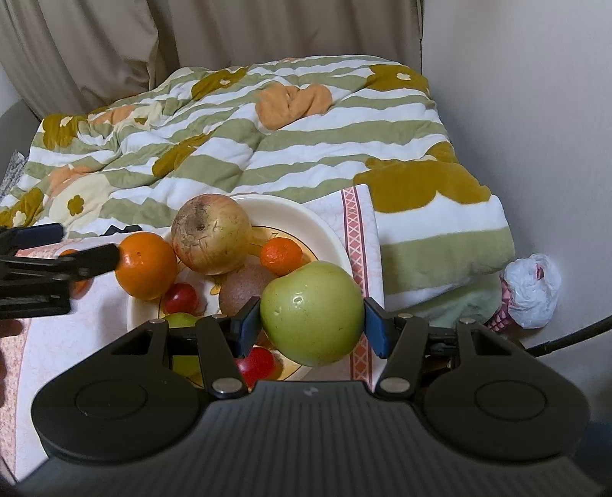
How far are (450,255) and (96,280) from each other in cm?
47.0

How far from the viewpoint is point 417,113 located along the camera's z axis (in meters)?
0.65

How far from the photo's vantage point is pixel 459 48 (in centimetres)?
65.3

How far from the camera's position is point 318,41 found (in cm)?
106.6

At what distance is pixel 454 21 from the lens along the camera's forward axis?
61.7 cm

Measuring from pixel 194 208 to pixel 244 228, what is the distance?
0.05 metres

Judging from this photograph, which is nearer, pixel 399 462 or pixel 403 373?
pixel 399 462

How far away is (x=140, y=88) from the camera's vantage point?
1.09 meters

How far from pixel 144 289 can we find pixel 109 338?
0.11 meters

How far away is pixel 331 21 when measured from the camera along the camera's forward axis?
0.98 m

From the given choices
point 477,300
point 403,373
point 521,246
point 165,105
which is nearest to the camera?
point 403,373

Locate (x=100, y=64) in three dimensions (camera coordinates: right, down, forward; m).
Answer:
(-0.989, -0.806, 0.888)

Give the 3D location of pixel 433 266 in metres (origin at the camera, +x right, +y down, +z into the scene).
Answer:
(0.174, 0.044, 0.378)

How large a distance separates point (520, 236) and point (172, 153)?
923 mm

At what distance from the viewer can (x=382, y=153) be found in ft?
1.95

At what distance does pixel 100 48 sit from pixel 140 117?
53.8cm

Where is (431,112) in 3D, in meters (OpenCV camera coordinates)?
(0.318, -0.323, 0.654)

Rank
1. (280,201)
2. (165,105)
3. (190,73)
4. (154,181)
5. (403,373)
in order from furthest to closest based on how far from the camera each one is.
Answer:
1. (190,73)
2. (165,105)
3. (154,181)
4. (280,201)
5. (403,373)

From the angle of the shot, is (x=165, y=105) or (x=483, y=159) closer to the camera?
(x=483, y=159)

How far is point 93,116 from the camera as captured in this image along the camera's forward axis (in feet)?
2.94

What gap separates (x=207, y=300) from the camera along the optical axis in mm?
245

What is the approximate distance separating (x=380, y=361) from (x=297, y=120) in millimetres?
675

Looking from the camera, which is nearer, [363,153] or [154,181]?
[363,153]
